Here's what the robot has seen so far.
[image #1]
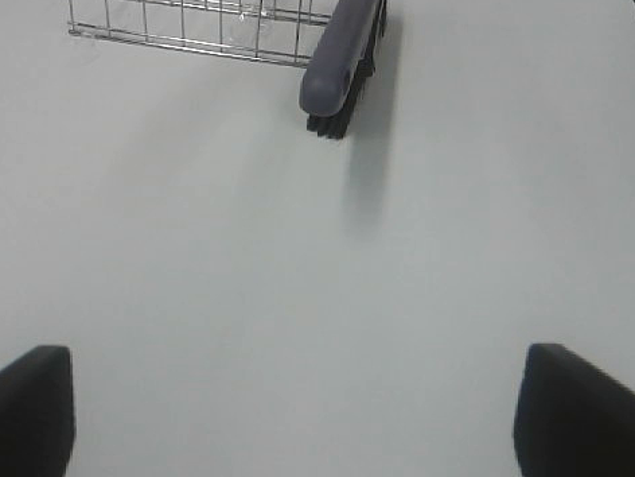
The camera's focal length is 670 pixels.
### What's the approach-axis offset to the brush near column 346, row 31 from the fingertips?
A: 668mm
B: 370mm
B: 370mm

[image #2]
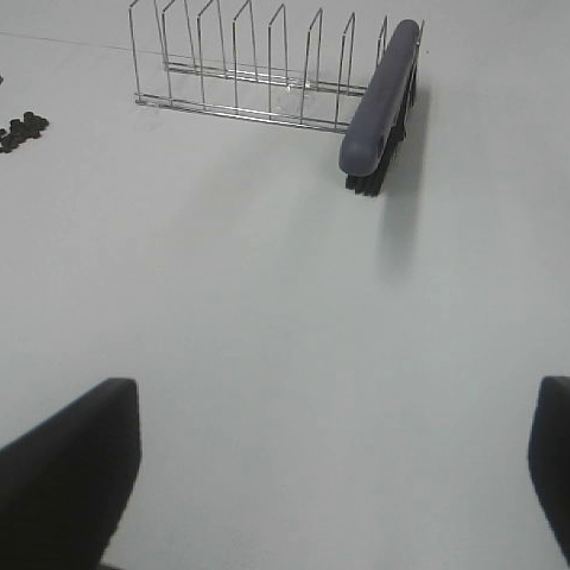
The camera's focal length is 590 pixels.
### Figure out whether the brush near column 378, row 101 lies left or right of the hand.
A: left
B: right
B: right

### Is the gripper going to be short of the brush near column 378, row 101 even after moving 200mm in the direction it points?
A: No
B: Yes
B: Yes

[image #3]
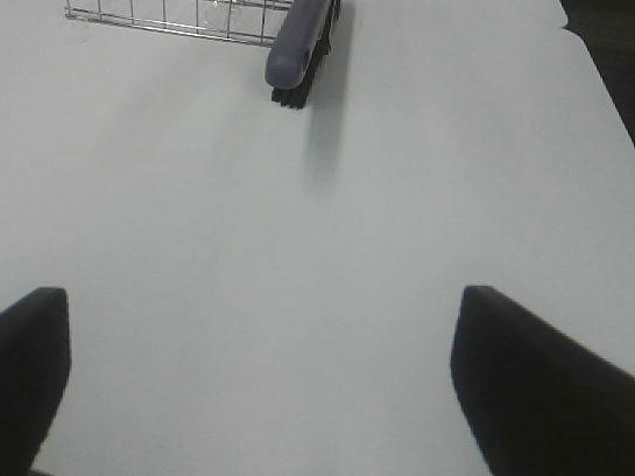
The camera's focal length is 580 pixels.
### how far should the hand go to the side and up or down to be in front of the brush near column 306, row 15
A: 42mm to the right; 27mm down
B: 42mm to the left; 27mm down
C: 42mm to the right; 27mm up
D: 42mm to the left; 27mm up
C: 42mm to the right; 27mm up

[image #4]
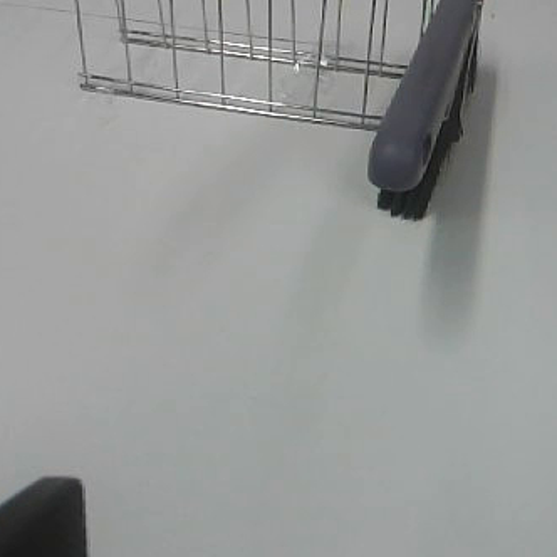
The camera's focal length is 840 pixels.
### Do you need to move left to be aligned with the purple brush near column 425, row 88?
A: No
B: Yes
A: No

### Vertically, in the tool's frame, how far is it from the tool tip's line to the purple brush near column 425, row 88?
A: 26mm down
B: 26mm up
B: 26mm up

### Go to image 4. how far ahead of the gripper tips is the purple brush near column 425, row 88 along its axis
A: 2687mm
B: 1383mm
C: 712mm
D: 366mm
D: 366mm

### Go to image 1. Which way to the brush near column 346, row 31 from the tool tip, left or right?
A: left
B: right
B: right

